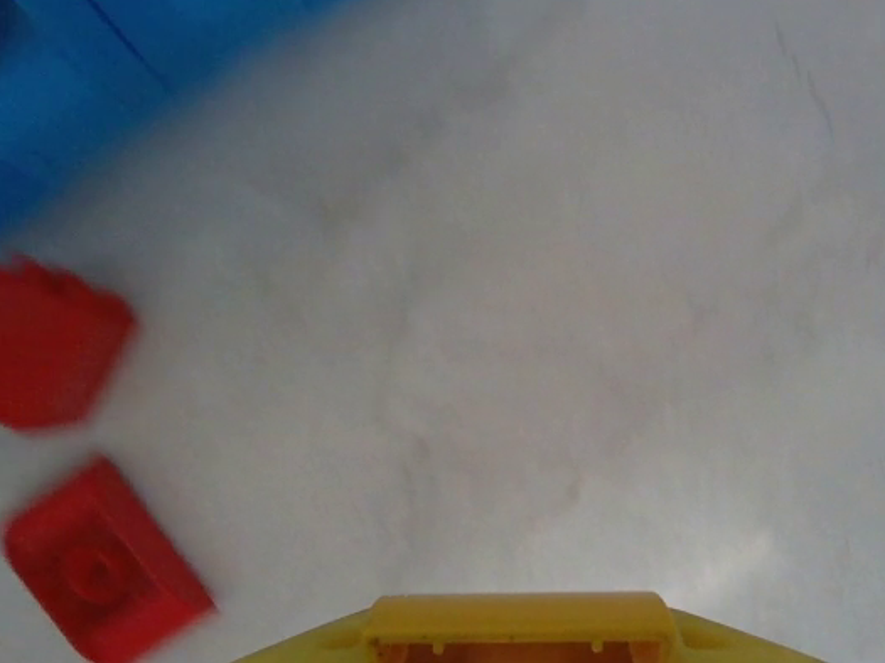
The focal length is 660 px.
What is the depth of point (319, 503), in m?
0.222
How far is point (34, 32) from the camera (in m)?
0.150
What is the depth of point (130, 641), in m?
0.198
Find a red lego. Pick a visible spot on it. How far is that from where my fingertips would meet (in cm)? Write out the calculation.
Where the fingertips would meet: at (520, 646), depth ~ 9.3 cm
Red lego: at (88, 549), depth ~ 19.5 cm
Ahead = object depth - fingertip depth = 19.5 - 9.3 = 10.2 cm
Right of the fingertips ~ -12.8 cm
Down from the fingertips ~ 1.1 cm
Straight-line distance = sqrt(ahead**2 + right**2 + down**2) = sqrt(10.2**2 + (-12.8)**2 + 1.1**2) = 16.4 cm
